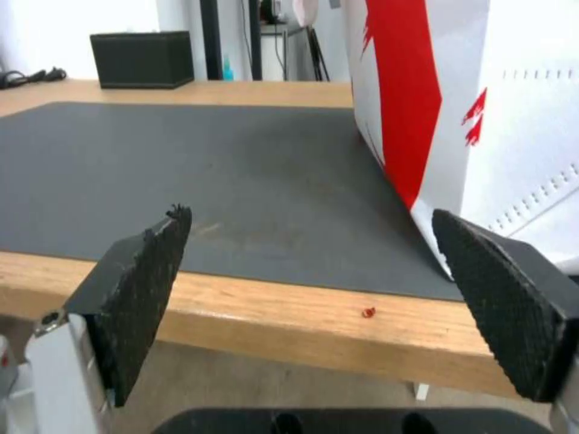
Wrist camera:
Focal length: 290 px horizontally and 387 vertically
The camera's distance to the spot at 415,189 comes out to 212mm.
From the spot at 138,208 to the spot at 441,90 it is 264mm.
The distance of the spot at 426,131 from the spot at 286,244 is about 116mm.
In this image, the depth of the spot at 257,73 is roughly 1486mm.
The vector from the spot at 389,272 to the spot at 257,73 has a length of 1423mm.
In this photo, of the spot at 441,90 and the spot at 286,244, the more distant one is the spot at 286,244.
